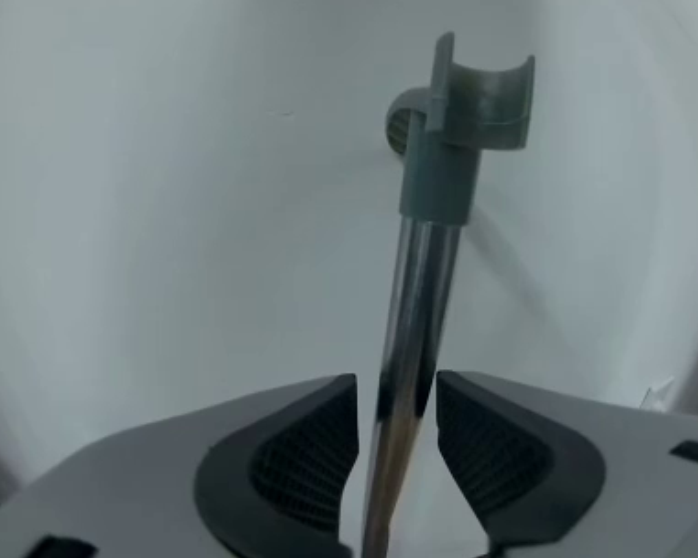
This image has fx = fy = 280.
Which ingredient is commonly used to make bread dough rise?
Yeast
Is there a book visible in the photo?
No, there is no book visible in the photo.
Let me know the depth of the dustpan handle located at (414,304).
Approximately 77 mm
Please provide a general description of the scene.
A shiny metal pole topped with a curved grey plastic fitting extends upward between the two dark-padded fingers of a gripper. The background is a plain, pale surface with soft shadows.
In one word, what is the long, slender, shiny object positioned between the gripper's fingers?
Pole
